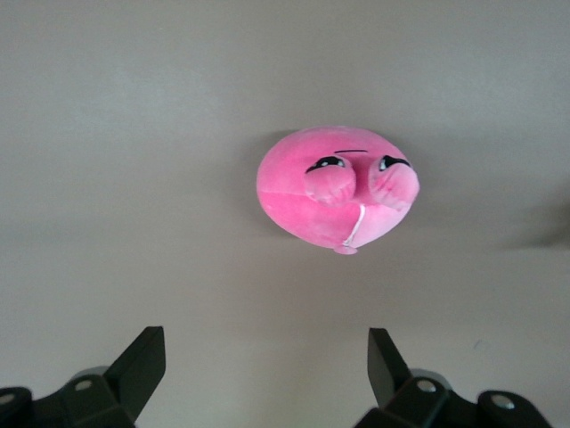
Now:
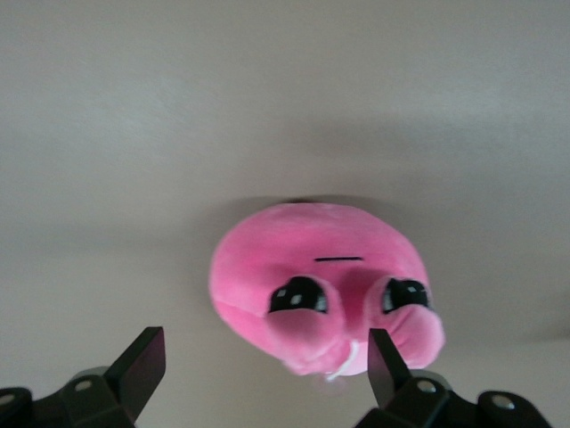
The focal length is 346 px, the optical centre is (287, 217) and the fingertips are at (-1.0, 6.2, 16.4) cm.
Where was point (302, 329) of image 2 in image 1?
[329, 173]
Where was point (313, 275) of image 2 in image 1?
[334, 155]
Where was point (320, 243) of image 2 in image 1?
[338, 141]
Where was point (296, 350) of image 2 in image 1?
[326, 187]
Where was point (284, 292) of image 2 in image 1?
[315, 164]
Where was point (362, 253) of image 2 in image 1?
[366, 148]
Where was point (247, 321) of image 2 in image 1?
[287, 202]
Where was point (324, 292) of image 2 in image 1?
[342, 160]
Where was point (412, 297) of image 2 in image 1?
[398, 161]
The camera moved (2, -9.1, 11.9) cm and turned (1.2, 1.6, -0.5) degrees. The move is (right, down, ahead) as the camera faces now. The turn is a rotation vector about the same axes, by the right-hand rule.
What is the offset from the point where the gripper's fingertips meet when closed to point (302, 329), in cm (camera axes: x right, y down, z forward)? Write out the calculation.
In image 1: (329, 173)
Lens distortion: small
Corrected for the turn = (329, 173) rotated by (-1.2, -1.6, 0.5) degrees = (319, 181)
Disparity in y = 181 - 329 = -148 px
Pixels from centre = 181 - 217 = -36 px
Depth = (focal length · move down - pixels from centre · move ahead) / disparity = (346 · (-9.1) - (-36) · 11.9) / (-148) = (-3148.6 - (-428.4)) / (-148) = -2720.2 / (-148) = 18.4 cm
Right of the camera = (x - centre x) · depth / focal length = (302 - 287) · 18.4 / 346 = 0.8 cm
Down from the camera = (y - centre y) · depth / focal length = (329 - 217) · 18.4 / 346 = 6.0 cm
From the fingertips = (right, down, depth) - fingertips = (0.8, 6.0, 18.4) - (-1.0, 6.2, 16.4) = (1.8, -0.2, 2.0) cm
Between the fingers? no
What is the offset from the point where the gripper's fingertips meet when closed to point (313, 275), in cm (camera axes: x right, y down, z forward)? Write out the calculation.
In image 1: (334, 155)
Lens distortion: small
Corrected for the turn = (334, 155) rotated by (-1.2, -1.6, 0.5) degrees = (325, 163)
Disparity in y = 163 - 275 = -112 px
Pixels from centre = 163 - 217 = -54 px
Depth = (focal length · move down - pixels from centre · move ahead) / disparity = (346 · (-9.1) - (-54) · 11.9) / (-112) = (-3148.6 - (-642.6)) / (-112) = -2506 / (-112) = 22.4 cm
Right of the camera = (x - centre x) · depth / focal length = (313 - 287) · 22.4 / 346 = 1.7 cm
Down from the camera = (y - centre y) · depth / focal length = (275 - 217) · 22.4 / 346 = 3.8 cm
From the fingertips = (right, down, depth) - fingertips = (1.7, 3.8, 22.4) - (-1.0, 6.2, 16.4) = (2.7, -2.4, 6.0) cm
Between the fingers? no
